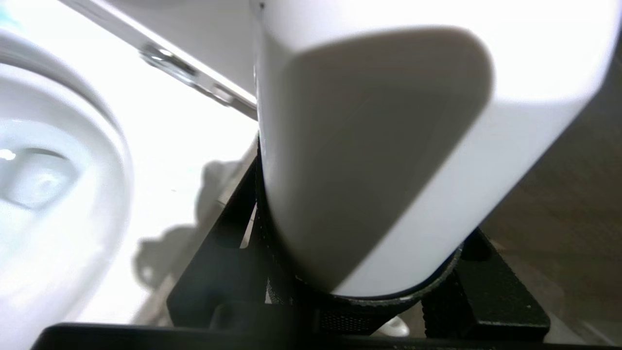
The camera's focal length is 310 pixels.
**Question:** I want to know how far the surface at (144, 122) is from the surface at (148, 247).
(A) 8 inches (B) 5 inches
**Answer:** B

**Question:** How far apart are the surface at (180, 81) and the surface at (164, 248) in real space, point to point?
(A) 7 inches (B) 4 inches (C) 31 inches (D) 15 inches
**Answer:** A

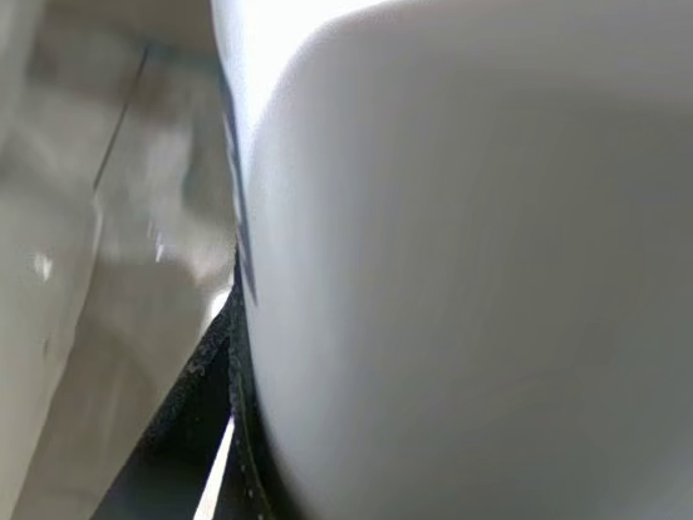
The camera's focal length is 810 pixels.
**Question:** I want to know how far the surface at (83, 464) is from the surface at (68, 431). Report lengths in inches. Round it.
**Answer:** 1 inch.

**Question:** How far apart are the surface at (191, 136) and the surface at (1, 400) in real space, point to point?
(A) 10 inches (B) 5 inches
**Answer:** A

